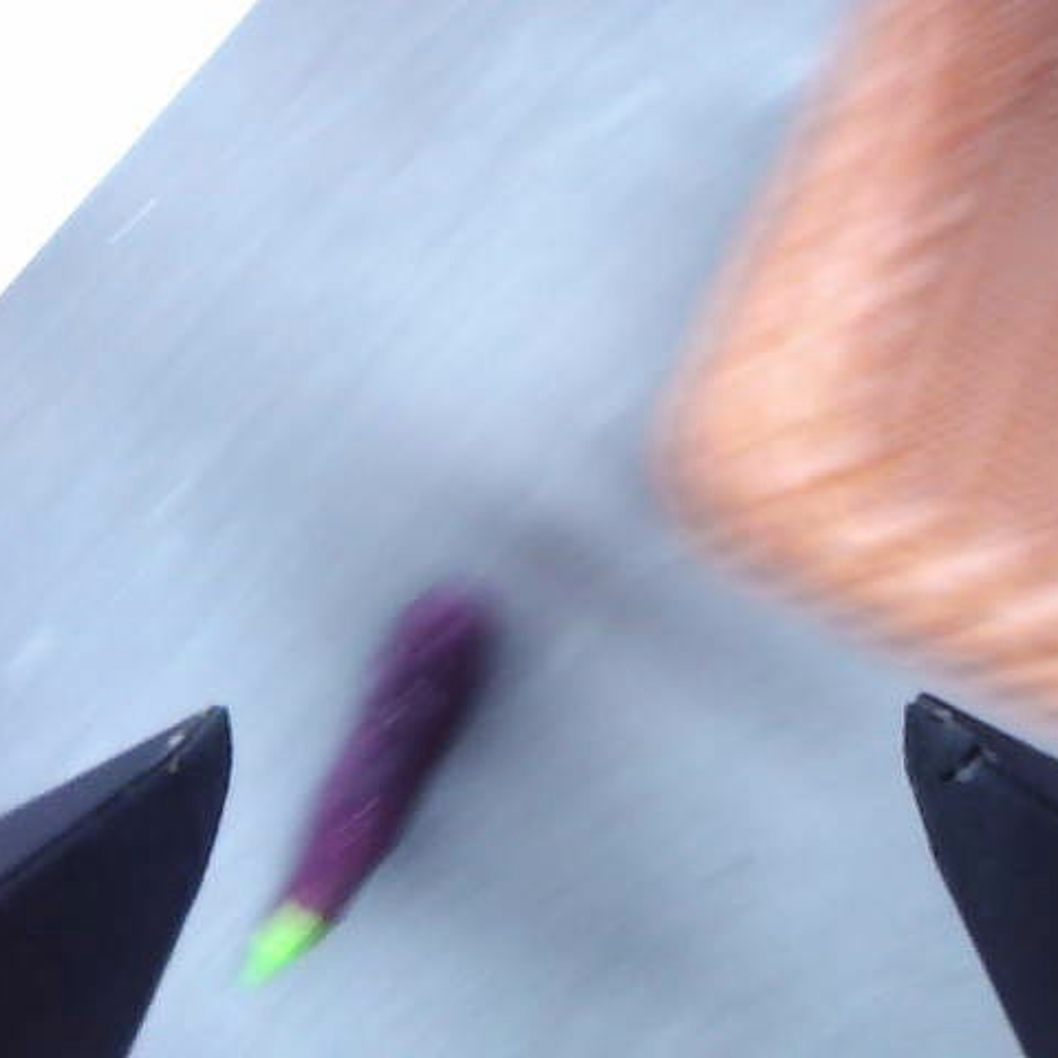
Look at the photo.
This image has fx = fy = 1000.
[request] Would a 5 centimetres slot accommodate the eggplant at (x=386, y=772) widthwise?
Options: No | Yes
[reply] Yes
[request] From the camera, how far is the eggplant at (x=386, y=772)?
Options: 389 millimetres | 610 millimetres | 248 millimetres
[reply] 389 millimetres
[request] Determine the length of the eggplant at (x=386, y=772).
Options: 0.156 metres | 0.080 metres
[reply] 0.156 metres
